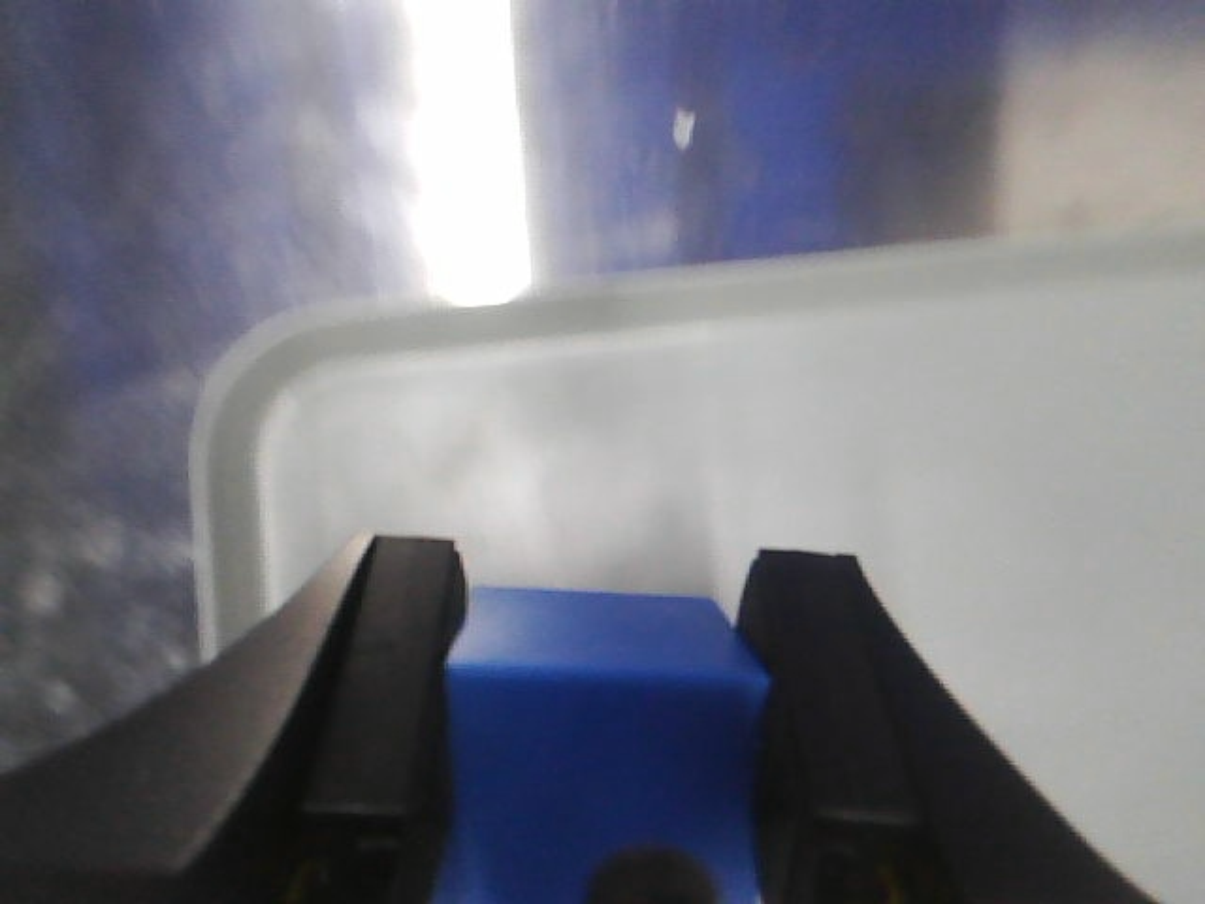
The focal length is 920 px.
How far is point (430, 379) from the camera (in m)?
0.23
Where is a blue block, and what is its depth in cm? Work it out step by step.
Location: (603, 726)
Edge pixels: (451, 745), (754, 756)
Span in pixels = √((754 − 451)² + (756 − 745)²) = 303 px
Actual span ≈ 3.0 cm
Distance from the camera = focal length × actual span ÷ span in pixels = 920 × 3.0 ÷ 303 = 9.1 cm
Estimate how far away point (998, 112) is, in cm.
24.9
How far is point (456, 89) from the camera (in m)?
0.24
